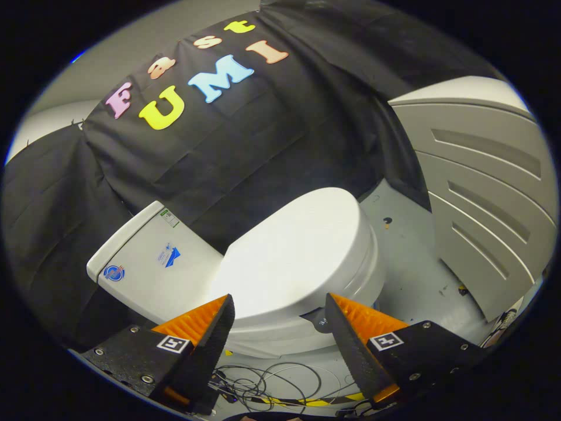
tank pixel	(148, 263)
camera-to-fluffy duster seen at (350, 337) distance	Can't see any fluffy duster
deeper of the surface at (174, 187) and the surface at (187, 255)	The surface at (174, 187)
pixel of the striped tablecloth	Not in the image
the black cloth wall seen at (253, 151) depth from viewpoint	98cm
